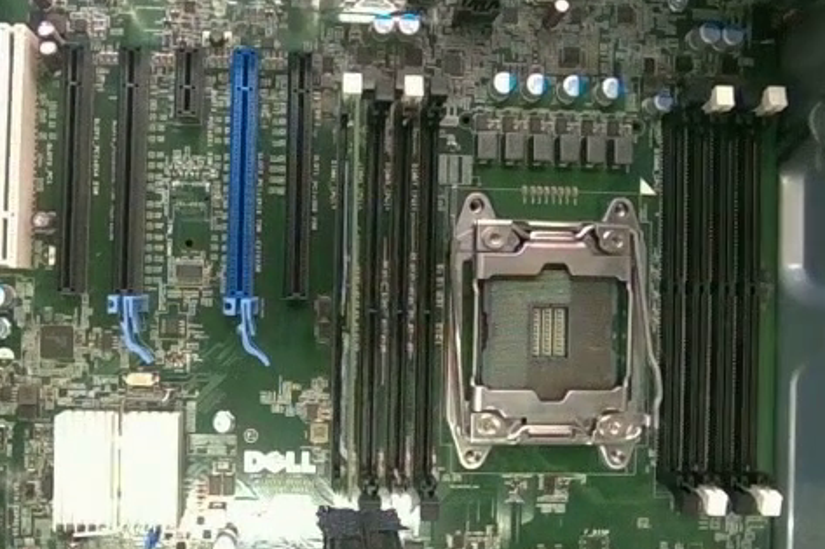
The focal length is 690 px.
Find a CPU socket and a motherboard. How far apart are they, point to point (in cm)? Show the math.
CPU socket: pixel (550, 354), depth ~ 25.8 cm
Motherboard: pixel (381, 220), depth ~ 25.7 cm
Gap across the image ~ 8.1 cm
Depth gap = 25.8 - 25.7 = 0.1 cm
Distance = sqrt(gap across the image**2 + depth gap**2) = sqrt(8.1**2 + 0.1**2) = 8.1 cm
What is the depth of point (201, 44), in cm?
25.7
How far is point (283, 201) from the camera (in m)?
0.257
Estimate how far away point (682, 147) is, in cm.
26.2
